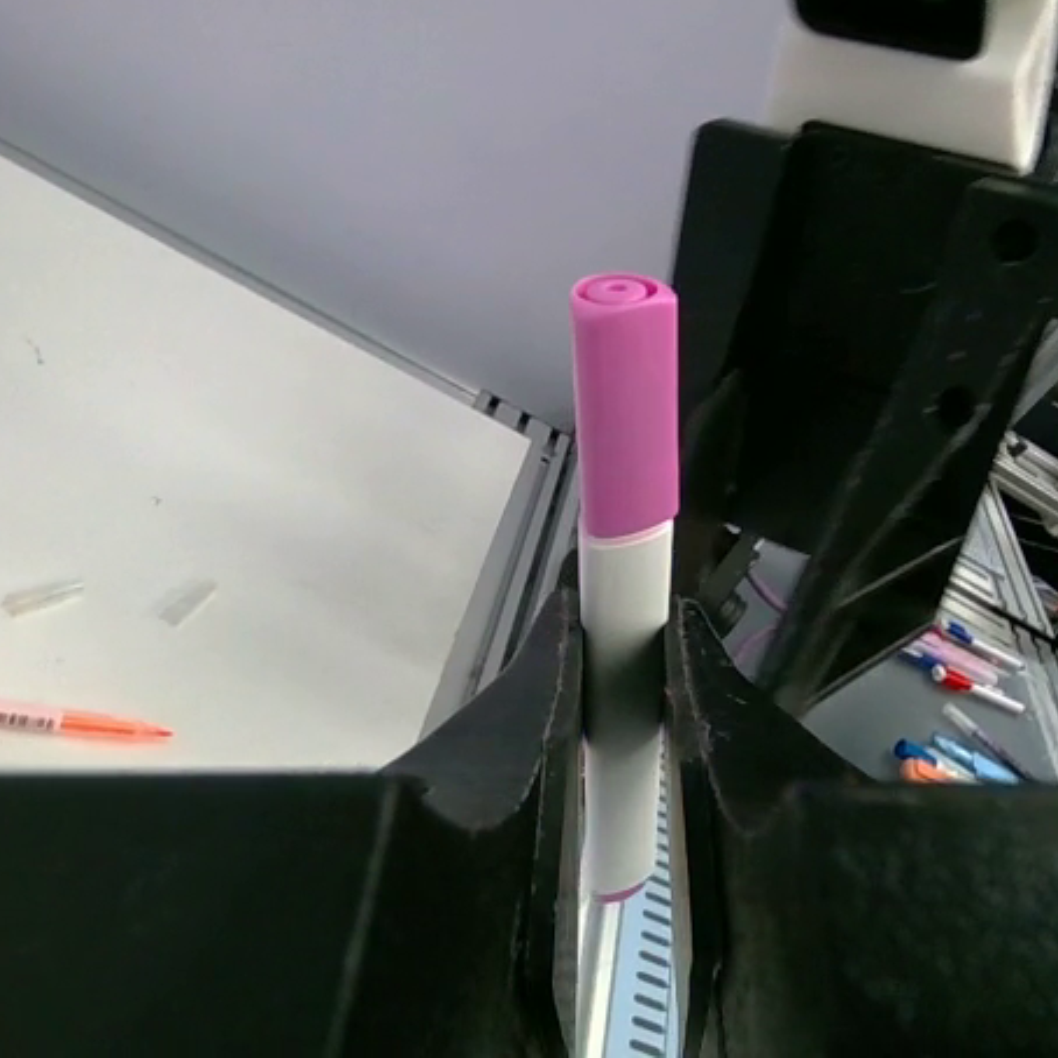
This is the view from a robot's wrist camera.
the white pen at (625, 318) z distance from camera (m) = 0.099
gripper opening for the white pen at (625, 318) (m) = 0.012
